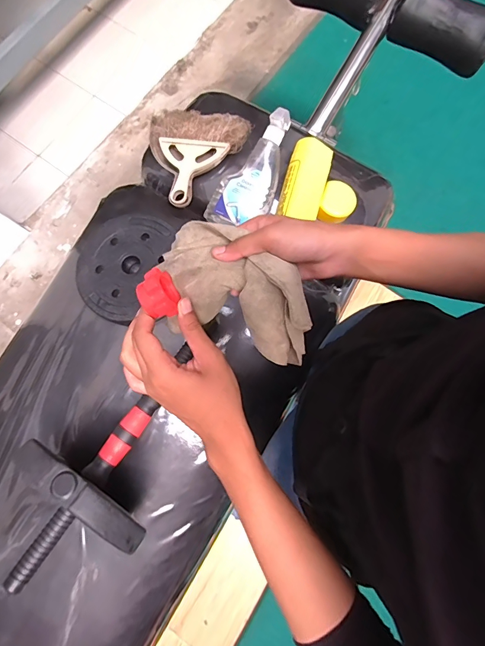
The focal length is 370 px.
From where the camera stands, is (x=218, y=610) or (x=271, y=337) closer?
(x=271, y=337)

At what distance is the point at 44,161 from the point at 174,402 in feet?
5.573

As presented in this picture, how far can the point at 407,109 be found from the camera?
1.284 meters

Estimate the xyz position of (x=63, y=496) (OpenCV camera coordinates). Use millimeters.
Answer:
(-187, 178, 397)

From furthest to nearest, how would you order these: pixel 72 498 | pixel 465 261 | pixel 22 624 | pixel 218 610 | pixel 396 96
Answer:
pixel 396 96 → pixel 218 610 → pixel 22 624 → pixel 72 498 → pixel 465 261

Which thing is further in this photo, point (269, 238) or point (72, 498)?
point (72, 498)

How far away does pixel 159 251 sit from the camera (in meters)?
0.555

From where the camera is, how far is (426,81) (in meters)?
1.232

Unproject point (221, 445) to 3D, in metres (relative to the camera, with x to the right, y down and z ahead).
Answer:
(-0.017, 0.096, 0.305)

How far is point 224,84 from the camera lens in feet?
4.215

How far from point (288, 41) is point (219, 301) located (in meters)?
1.488

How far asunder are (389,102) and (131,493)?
1.438m

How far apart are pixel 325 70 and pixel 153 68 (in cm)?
91.6

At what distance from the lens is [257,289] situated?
0.299 metres

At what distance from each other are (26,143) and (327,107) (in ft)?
4.666

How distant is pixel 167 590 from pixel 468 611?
1.770 ft

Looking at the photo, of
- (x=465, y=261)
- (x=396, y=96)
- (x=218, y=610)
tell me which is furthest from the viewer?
(x=396, y=96)

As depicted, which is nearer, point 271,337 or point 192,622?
point 271,337

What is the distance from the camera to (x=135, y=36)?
1.647m

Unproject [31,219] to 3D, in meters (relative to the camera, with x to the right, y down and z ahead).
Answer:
(-0.728, -0.360, 1.217)

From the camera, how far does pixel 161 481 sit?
55.7cm

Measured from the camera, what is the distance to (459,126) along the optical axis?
134.0cm

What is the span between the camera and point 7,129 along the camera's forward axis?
5.060ft
